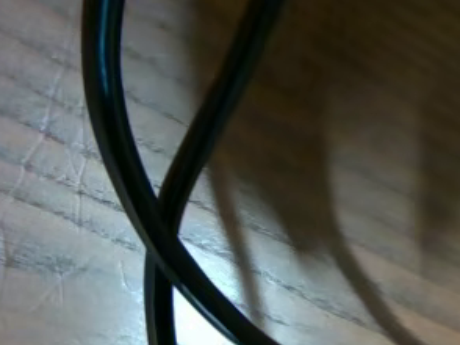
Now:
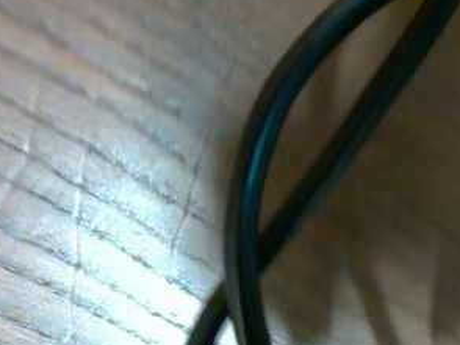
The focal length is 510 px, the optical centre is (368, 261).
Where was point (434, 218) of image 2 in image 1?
[355, 62]
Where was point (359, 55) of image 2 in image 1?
out of view
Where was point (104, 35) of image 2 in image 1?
out of view
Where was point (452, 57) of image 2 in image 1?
out of view
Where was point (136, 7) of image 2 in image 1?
out of view
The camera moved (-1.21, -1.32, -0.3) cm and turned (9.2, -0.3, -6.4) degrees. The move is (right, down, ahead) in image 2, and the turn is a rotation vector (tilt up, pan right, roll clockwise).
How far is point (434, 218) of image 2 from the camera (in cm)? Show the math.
In image 1: (355, 62)
Lens distortion: small
Corrected for the turn = (355, 62) rotated by (-9.2, 0.3, 6.4) degrees = (375, 151)
Parallax in y = 151 - 218 = -67 px
Pixels from centre = 151 - 261 = -110 px
Depth = (focal length × move down - pixels from centre × move ahead) / parallax = (510 × (-1.32) - (-110) × (-0.3)) / (-67) = (-673.2 - 33) / (-67) = -706.2 / (-67) = 10.5 cm
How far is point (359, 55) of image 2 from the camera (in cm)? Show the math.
In image 1: out of view, so can't triangulate
Depth by eye ≈ 9.2 cm
